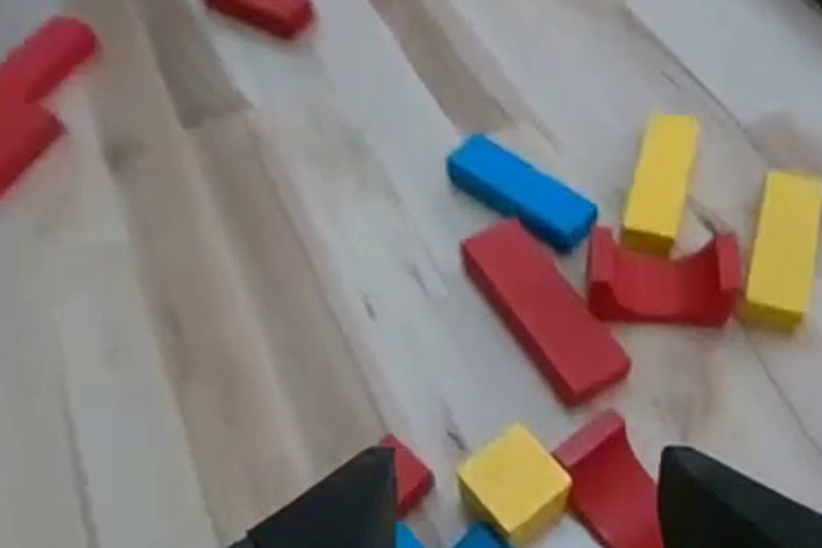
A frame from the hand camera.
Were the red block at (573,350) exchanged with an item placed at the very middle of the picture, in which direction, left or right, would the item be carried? right
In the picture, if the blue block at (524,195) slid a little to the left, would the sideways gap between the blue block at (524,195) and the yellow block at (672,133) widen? yes
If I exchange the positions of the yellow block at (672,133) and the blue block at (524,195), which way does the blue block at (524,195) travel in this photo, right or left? right
